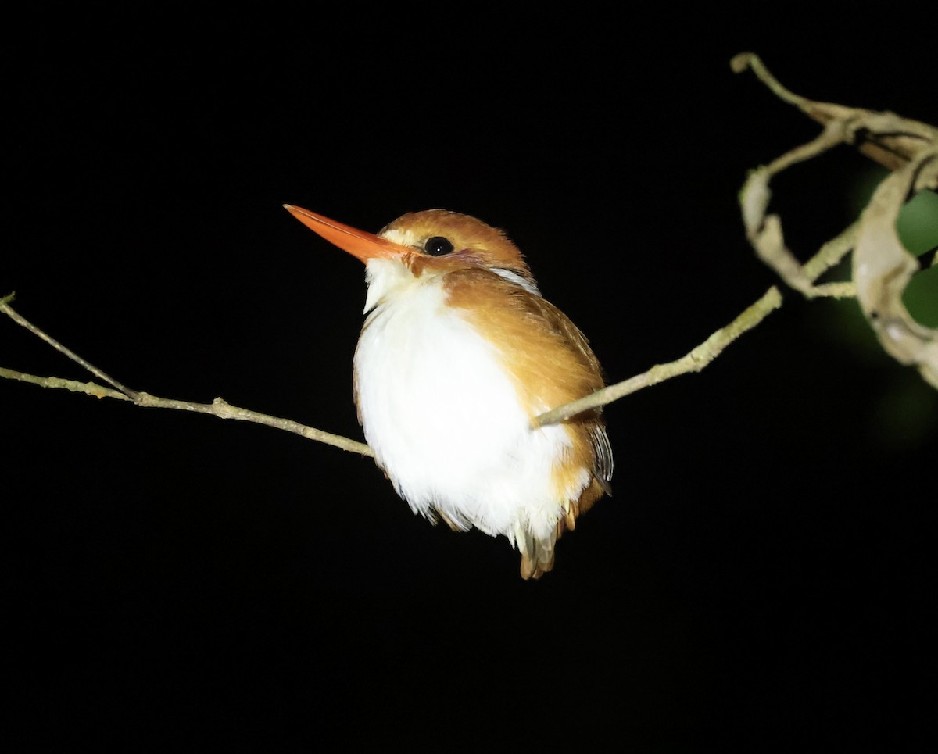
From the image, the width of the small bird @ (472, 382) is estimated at 5.9 cm.
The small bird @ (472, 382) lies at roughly 21.3 cm from the camera.
